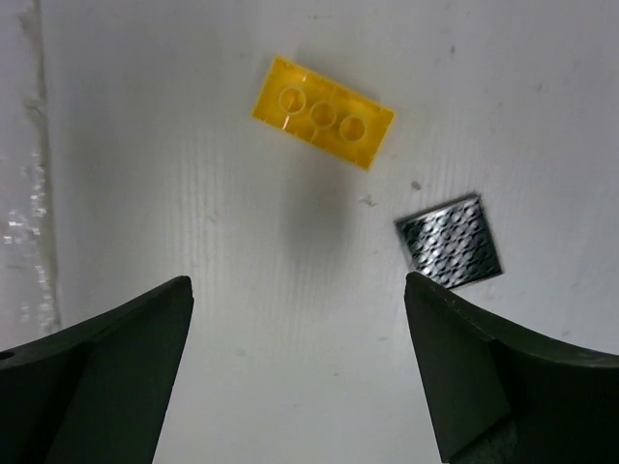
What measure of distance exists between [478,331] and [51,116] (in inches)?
9.35

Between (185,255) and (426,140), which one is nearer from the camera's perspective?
(426,140)

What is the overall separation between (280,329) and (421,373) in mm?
116

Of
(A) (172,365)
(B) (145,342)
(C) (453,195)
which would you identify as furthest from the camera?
(C) (453,195)

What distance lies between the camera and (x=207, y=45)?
0.198 metres

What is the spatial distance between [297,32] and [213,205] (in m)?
0.102

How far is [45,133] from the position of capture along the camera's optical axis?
21.2 centimetres

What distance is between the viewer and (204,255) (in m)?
0.224

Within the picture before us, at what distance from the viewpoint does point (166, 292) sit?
125 mm

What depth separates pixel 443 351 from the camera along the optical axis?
0.108 m

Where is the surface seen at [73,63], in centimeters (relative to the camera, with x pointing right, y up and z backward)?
(-12.8, 9.3, -20.4)

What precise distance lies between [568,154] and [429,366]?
15.2 cm

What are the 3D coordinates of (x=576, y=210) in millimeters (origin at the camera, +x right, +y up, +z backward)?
(145, 13, -206)

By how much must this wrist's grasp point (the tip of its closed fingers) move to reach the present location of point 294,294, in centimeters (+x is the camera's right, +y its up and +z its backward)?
(-0.5, -1.6, -7.7)

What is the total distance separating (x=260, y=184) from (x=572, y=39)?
0.174m

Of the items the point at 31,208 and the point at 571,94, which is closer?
the point at 571,94

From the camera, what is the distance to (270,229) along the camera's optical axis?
0.715ft

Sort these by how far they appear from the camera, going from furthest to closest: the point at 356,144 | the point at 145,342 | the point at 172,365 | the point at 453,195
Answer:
the point at 453,195
the point at 356,144
the point at 172,365
the point at 145,342

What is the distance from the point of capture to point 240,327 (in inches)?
9.16

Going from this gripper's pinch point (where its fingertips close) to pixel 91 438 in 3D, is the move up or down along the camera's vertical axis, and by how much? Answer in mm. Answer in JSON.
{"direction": "down", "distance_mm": 25}

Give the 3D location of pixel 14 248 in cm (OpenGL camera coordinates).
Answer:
(-17.8, -0.8, -22.7)

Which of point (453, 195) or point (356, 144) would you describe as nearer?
point (356, 144)

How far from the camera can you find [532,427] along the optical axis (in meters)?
0.065

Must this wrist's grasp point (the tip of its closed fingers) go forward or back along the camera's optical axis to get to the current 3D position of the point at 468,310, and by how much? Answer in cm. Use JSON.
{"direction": "back", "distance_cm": 4.6}

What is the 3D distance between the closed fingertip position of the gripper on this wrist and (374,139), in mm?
81

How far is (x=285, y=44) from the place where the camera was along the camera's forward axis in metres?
0.196

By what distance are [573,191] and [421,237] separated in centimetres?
8.4
